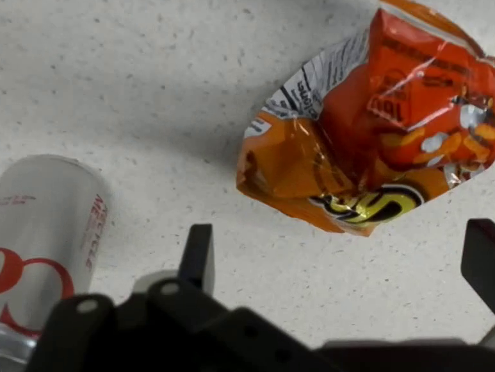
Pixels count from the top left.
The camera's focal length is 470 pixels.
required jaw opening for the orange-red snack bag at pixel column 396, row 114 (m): 0.07
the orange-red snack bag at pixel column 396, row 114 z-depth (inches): 6
